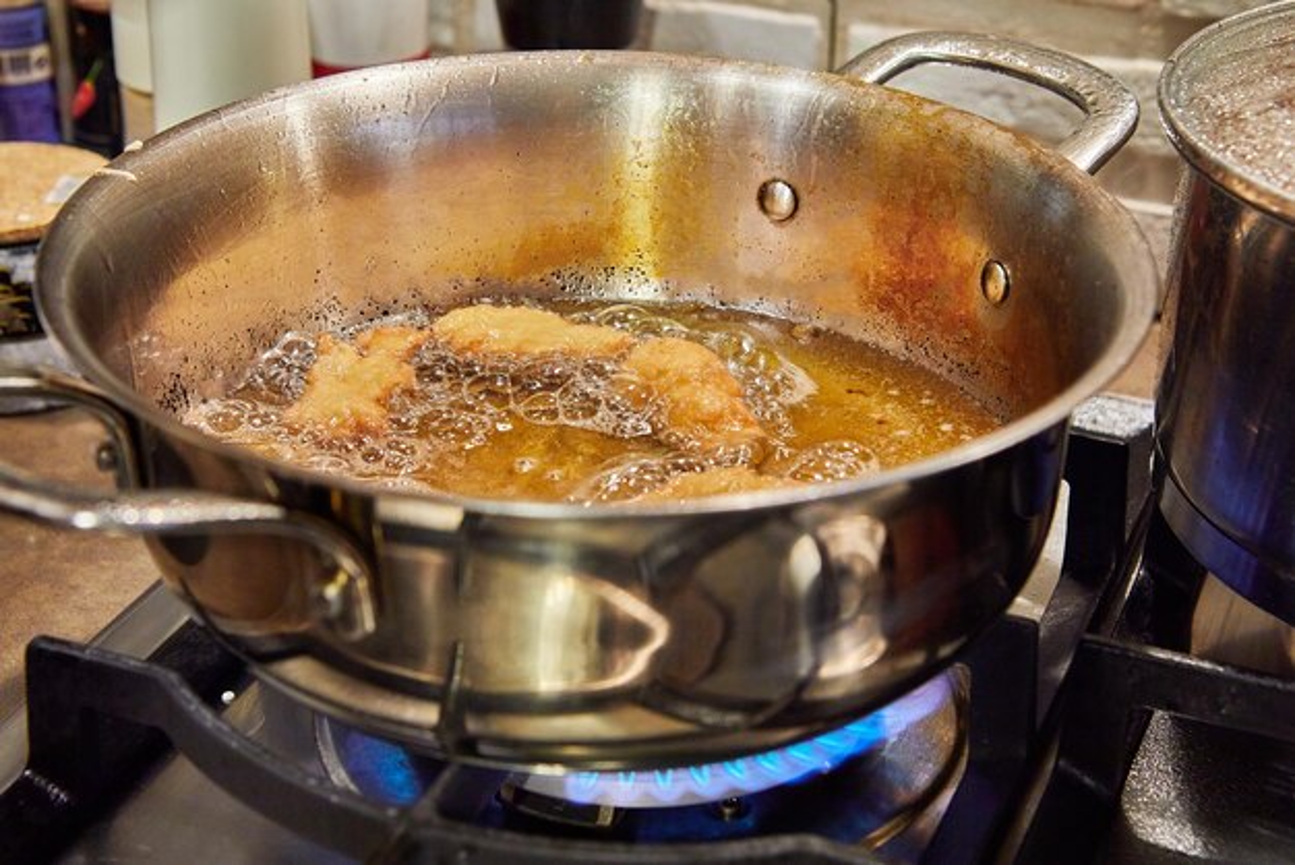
What is the depth value of the burner?
a. 129.1 cm
b. 276.2 cm
c. 591.1 cm
d. 60.3 cm
Answer:
d. 60.3 cm
Can you estimate how long the burner is?
a. 22.7 cm
b. 15.9 cm
Answer:
b. 15.9 cm
Which sits in front relative to the camera, the pot rim near (756,499) or the browned fritter near (526,334)?
a. the pot rim
b. the browned fritter
Answer:
a. the pot rim
Need the pot rim near (756,499)'s length.
a. 17.5 cm
b. 35.6 cm
c. 50.8 cm
d. 25.0 cm
Answer:
d. 25.0 cm
how far is it the browned fritter near (526,334) to the pot rim near (756,499)
a. 23.6 cm
b. 15.6 cm
c. 10.4 cm
d. 35.6 cm
Answer:
a. 23.6 cm
